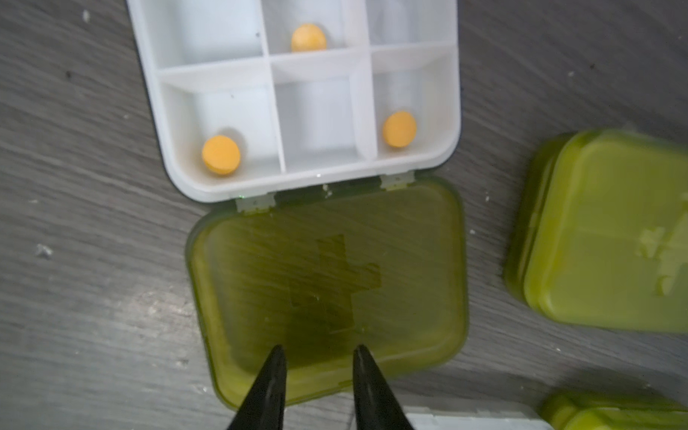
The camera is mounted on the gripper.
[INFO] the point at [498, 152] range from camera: 10.6 centimetres.
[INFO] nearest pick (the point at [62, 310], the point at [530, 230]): The point at [62, 310].
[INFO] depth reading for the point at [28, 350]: 8.1 centimetres.
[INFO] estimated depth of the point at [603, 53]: 10.8 centimetres.
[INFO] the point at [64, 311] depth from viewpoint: 8.1 centimetres.
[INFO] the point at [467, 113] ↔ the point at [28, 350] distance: 17.7 centimetres.
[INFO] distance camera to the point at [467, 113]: 10.0 centimetres.
